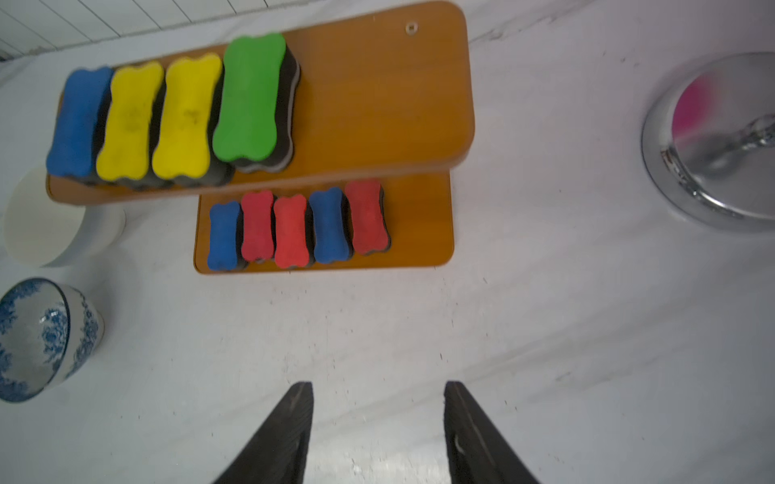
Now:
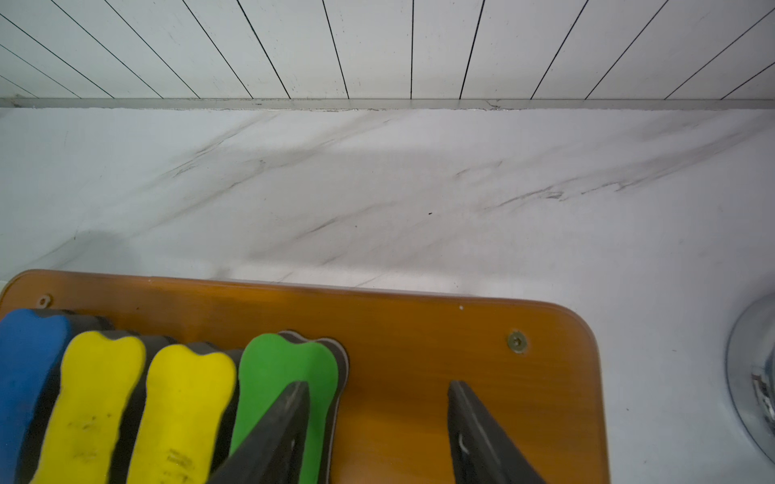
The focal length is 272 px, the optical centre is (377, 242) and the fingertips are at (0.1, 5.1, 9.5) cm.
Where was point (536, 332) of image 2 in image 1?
[423, 19]
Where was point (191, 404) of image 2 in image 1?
[195, 83]
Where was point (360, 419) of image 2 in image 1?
[311, 101]
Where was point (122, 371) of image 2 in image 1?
[150, 81]
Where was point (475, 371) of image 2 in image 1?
[384, 53]
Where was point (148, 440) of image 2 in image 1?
[170, 108]
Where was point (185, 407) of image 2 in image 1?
[191, 86]
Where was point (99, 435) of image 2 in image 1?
[140, 116]
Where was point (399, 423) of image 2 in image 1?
[336, 96]
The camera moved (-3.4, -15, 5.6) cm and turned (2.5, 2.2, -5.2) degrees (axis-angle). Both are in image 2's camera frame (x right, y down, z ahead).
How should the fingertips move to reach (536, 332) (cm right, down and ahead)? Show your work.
In image 1: (423, 19)
Lens distortion: small, but non-square pixels can throw off triangulation
Depth: about 11.3 cm
Right of the camera: about 6.7 cm
Down from the camera: about 3.5 cm
From the fingertips = (right, down, depth) - fingertips = (6.7, 3.5, 11.3) - (0.1, 5.1, 9.5) = (6.6, -1.6, 1.8) cm
Between the fingers? no
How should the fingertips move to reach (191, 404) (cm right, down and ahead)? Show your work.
In image 1: (195, 83)
Lens distortion: small
With the camera's turn undone = (195, 83) rotated by (-2.5, -2.2, 5.2) degrees = (199, 79)
Shift in y = 79 - 404 = -325 px
Pixels from centre = 79 - 242 = -163 px
Depth = (focal length * move down - pixels from centre * move ahead) / shift = (272 * (-15) - (-163) * 5.6) / (-325) = (-4080 - (-912.8)) / (-325) = -3167.2 / (-325) = 9.7 cm
Right of the camera: about -6.7 cm
Down from the camera: about 5.4 cm
From the fingertips = (right, down, depth) - fingertips = (-6.7, 5.4, 9.7) - (0.1, 5.1, 9.5) = (-6.8, 0.3, 0.2) cm
Between the fingers? no
